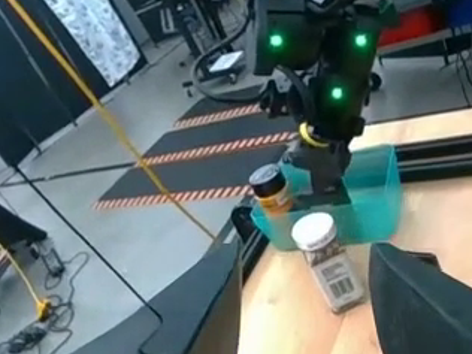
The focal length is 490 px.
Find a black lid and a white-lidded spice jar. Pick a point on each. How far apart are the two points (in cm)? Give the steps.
Black lid: at (268, 181), depth ≈ 61.3 cm
White-lidded spice jar: at (314, 227), depth ≈ 49.3 cm
Difference in the image plane ≈ 6.6 cm
Depth difference = 61.3 − 49.3 = 12.0 cm
Distance = √(difference in the image plane² + depth difference²) = √(6.6² + 12.0²) = 13.7 cm
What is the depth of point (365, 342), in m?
0.485
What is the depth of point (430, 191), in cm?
63.6
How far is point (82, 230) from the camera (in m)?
3.133
